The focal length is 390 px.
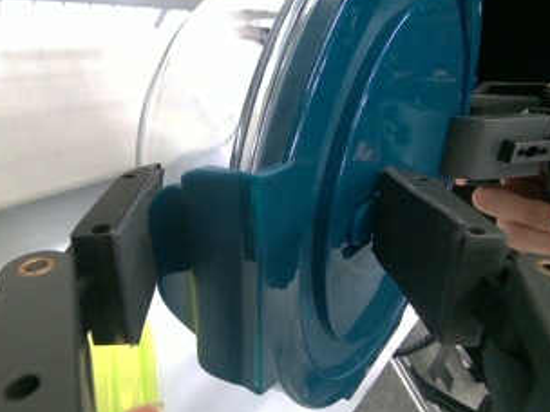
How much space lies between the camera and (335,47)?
8.3 centimetres

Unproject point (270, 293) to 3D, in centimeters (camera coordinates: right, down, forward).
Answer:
(-0.1, 1.9, 8.6)

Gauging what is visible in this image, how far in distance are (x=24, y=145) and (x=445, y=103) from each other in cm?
28.5

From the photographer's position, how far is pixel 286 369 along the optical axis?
9.8 centimetres

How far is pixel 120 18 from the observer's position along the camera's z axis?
1.322 ft

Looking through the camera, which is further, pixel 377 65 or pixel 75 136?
pixel 75 136

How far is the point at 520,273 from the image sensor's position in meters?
0.07

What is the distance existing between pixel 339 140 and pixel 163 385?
0.874ft

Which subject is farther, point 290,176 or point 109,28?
point 109,28

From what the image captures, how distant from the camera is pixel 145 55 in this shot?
1.320ft

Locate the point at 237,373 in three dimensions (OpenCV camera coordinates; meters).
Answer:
(-0.009, 0.038, 0.090)

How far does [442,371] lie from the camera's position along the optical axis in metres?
1.67

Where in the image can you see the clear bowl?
[216, 87]

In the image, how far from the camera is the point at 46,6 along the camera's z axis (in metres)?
0.35

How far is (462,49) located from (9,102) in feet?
1.01

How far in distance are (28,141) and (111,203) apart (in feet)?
0.84

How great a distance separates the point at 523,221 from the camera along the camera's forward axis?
23.0 centimetres

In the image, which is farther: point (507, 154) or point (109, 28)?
point (109, 28)
